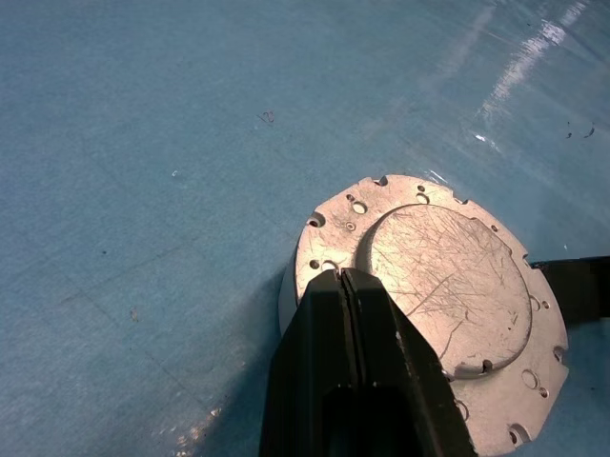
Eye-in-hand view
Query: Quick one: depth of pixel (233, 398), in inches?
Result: Roughly 4.7 in
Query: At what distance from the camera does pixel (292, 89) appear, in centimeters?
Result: Roughly 21.5 cm
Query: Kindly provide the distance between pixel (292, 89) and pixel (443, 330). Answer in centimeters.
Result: Roughly 16.5 cm
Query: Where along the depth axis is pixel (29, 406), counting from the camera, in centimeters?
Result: Roughly 10.0 cm
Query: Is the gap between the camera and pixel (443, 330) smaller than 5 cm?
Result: No
